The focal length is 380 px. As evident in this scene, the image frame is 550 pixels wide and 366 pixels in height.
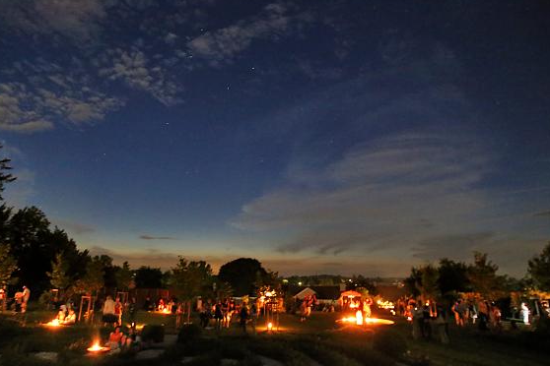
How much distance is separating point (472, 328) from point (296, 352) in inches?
843

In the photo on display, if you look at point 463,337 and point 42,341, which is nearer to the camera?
point 42,341

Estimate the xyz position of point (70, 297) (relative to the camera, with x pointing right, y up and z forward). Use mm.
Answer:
(-23605, -13288, 41552)

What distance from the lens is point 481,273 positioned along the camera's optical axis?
38549 mm

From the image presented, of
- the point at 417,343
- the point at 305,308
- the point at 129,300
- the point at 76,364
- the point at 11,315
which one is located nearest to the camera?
the point at 76,364

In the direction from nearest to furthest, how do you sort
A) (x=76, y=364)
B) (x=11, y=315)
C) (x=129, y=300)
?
(x=76, y=364)
(x=11, y=315)
(x=129, y=300)

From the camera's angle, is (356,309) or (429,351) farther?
(356,309)

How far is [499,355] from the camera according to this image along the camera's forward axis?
19825 millimetres

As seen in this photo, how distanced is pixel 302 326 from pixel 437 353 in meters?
14.6

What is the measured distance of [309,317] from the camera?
4203 cm

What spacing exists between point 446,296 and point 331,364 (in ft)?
182

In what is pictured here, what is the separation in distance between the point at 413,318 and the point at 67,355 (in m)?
20.4

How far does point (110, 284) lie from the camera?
2573 inches

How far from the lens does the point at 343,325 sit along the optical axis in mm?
31458

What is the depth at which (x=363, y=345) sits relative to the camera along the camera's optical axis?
18.6 m

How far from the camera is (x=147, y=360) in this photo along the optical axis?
14.2 metres

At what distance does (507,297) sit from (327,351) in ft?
114

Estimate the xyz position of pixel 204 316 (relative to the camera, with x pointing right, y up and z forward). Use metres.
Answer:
(-5.40, -10.20, 28.14)

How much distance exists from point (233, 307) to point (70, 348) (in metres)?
23.9

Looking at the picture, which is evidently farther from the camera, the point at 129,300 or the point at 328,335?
the point at 129,300

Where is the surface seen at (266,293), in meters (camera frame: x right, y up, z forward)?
(-1.11, -13.56, 45.62)

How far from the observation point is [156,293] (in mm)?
58090

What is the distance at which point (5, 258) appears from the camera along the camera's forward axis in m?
30.1
